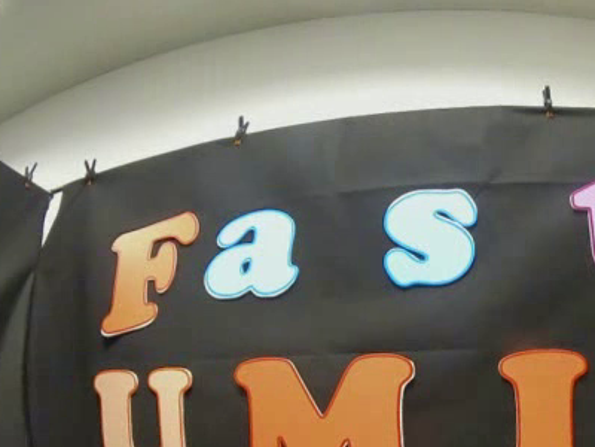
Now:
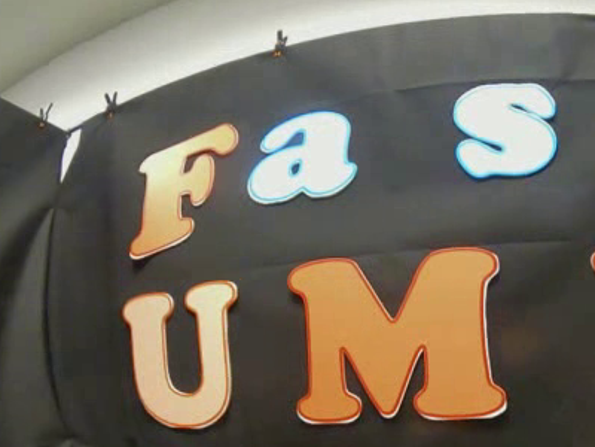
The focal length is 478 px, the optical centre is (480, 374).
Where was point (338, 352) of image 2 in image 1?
[276, 440]
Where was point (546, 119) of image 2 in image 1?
[467, 227]
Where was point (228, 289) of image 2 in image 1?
[184, 376]
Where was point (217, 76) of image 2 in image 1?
[184, 158]
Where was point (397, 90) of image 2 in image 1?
[338, 192]
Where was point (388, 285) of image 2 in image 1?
[319, 384]
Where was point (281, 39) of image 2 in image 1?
[243, 125]
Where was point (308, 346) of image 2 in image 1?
[251, 433]
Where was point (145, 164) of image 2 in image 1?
[116, 243]
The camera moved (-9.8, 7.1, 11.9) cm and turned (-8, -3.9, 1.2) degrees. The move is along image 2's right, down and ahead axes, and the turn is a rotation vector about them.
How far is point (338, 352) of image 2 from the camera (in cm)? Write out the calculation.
In image 1: (276, 440)
Lens distortion: too large to triangulate
Depth by eye ≈ 81.7 cm
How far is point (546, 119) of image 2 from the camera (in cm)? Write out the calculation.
In image 1: (467, 227)
Lens distortion: too large to triangulate
Depth by eye ≈ 82.4 cm
